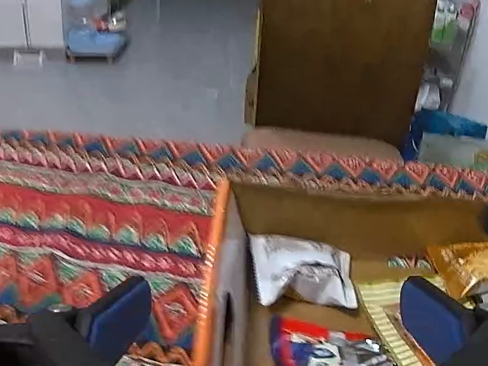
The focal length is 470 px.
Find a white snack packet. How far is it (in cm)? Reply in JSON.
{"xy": [317, 270], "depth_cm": 31.1}
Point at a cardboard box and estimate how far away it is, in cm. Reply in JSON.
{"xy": [379, 225], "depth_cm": 34.1}
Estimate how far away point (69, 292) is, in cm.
30.1
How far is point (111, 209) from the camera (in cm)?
37.9
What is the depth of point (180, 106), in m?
2.118
